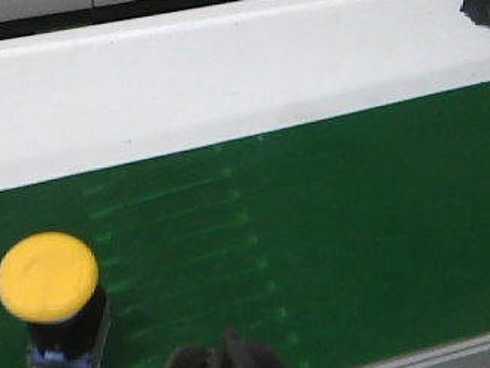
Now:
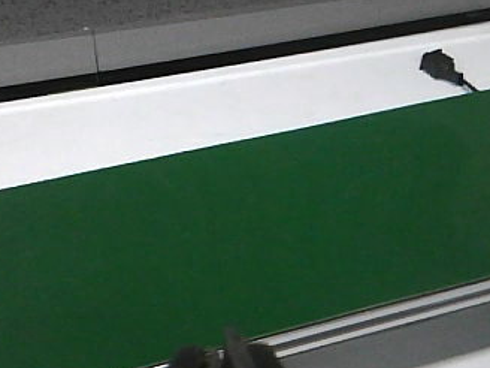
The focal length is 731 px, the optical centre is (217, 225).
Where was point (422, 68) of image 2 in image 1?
[463, 9]
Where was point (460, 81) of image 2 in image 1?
out of view
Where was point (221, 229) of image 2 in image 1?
[234, 248]
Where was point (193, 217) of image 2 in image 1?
[202, 231]
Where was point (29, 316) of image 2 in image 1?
[20, 357]
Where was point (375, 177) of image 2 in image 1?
[408, 182]
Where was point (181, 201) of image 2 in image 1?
[189, 209]
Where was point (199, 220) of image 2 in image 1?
[209, 235]
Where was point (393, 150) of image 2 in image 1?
[429, 146]
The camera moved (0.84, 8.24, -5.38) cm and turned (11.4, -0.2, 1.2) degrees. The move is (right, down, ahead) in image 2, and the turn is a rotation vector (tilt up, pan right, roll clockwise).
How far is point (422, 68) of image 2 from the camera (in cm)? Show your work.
Match in image 1: (463, 9)
Lens distortion: small
Corrected for the turn = (463, 9) rotated by (-11.4, 0.2, -1.2) degrees = (454, 155)
Shift in y = 155 - 68 = 87 px
Pixels from centre = 155 - 225 = -70 px
Depth = (focal length · move down - pixels from centre · move ahead) / shift = (731 · 8.24 - (-70) · (-5.38)) / 87 = (6023.44 - 376.6) / 87 = 5646.84 / 87 = 64.9 cm
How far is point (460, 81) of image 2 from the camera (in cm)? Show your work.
Match in image 1: out of view, so can't triangulate
Depth by eye ≈ 62.4 cm
